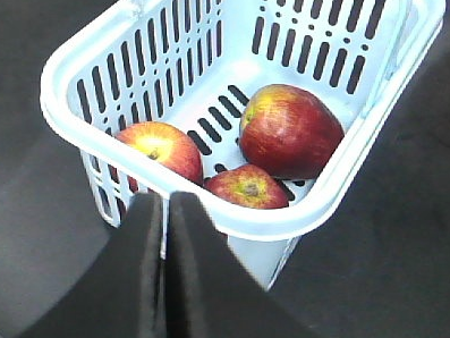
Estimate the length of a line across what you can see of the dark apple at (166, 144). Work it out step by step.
True size ≈ 6.1 cm
Edges: (131, 125), (200, 164)
Apparent size = √((200 - 131)² + (164 - 125)²) = 79 px
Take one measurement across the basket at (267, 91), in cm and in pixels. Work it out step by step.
True size ≈ 19.7 cm
Edges: (108, 7), (370, 145)
Apparent size = √((370 - 108)² + (145 - 7)²) = 296 px
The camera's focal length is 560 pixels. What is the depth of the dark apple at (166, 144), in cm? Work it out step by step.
Distance = focal length · true size / apparent size = 560 · 6.1 / 79 = 43.2 cm
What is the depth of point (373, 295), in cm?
40.8
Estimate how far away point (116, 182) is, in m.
0.400
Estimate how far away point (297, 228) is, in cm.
28.6
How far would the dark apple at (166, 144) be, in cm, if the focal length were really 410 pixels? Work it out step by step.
Distance = focal length · true size / apparent size = 410 · 6.1 / 79 = 31.7 cm
